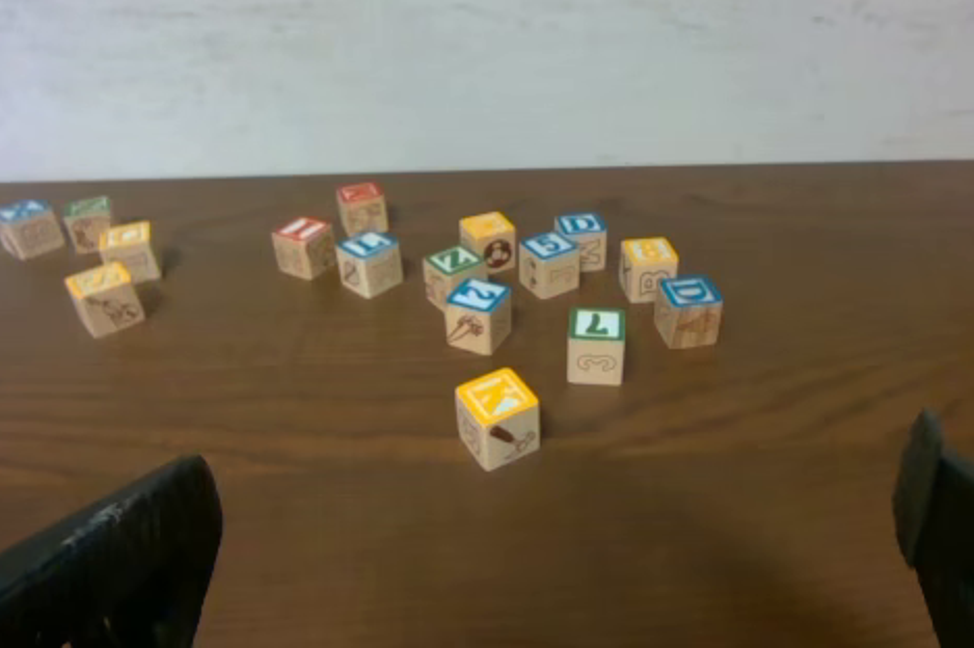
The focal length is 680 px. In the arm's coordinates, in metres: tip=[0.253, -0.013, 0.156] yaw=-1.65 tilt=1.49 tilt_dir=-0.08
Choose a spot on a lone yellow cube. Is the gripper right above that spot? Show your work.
Lone yellow cube: at (497, 416)
Spot straight below the gripper: below the picture
Error right in the picture ≈ -0.029 m
Error up in the picture ≈ 0.166 m
Picture right, in the arm's axes = (cos(yaw), sin(yaw)) = (cos(-1.65), sin(-1.65)) = (-0.079, -0.997)
Picture up, in the arm's axes = (-sin(yaw), cos(yaw)) = (0.997, -0.079)
Move = error right × picture right + error up × picture up = -0.029 × (-0.079, -0.997) + 0.166 × (0.997, -0.079) = (0.168, 0.016) m
Target = tip + move = (0.253, -0.013) + (0.168, 0.016) = (0.421, 0.003) m
Length of the move = √(0.168² + 0.016²) = 0.169 m
Lined up (within 0.02 m)? 0.169 ≥ 0.02, so no
